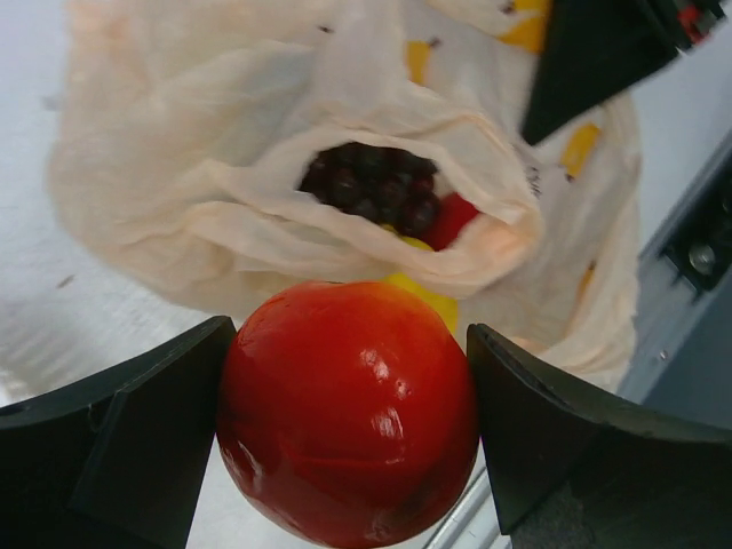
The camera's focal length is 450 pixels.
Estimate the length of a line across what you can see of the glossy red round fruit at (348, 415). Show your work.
Actual size: about 7.1 cm
Endpoints: (217, 415), (476, 415)
Size in the image = 476 - 217 = 259 px
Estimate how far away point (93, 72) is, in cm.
32.5
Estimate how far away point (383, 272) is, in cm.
18.5
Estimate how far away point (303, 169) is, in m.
0.205
